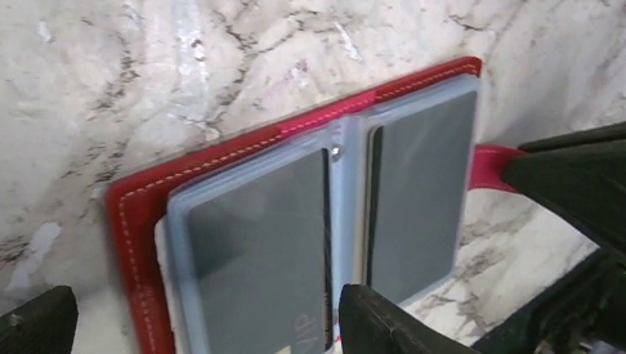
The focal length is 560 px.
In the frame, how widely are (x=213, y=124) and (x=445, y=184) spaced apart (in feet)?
0.366

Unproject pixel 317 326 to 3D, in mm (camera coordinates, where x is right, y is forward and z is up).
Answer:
(1, 204, -55)

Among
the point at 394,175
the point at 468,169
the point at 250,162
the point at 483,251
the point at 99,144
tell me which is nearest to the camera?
the point at 99,144

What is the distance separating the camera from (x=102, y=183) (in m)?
0.138

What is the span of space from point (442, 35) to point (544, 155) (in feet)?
0.227

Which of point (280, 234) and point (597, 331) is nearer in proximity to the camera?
point (280, 234)

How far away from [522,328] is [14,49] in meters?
0.368

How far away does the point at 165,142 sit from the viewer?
0.148 meters

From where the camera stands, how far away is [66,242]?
13.6 centimetres

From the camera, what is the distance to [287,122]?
174 mm

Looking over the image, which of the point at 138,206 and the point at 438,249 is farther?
the point at 438,249

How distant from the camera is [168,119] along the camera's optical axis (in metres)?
0.147

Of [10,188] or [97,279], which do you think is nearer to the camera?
[10,188]

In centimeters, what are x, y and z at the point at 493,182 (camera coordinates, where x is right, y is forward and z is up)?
(7.8, 26.0, -0.3)

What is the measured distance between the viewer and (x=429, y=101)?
20.7cm

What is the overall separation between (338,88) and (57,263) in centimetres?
10.3

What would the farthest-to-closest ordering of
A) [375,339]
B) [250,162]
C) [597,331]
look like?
[597,331] → [250,162] → [375,339]

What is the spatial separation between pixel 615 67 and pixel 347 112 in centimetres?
21.3

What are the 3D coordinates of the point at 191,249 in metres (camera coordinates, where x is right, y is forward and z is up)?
(-0.034, 0.152, -0.020)

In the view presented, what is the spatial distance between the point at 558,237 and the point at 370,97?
0.230 meters

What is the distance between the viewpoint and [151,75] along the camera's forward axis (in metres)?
0.139

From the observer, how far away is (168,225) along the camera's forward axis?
0.146 meters

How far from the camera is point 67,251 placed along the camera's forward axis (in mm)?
137
